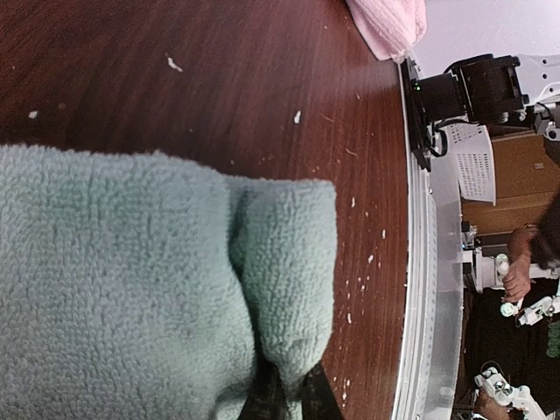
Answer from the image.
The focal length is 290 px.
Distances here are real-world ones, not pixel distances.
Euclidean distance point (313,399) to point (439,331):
15.4 inches
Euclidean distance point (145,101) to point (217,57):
1.5 inches
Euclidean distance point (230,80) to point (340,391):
6.5 inches
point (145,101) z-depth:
3.0 inches
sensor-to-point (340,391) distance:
5.7 inches
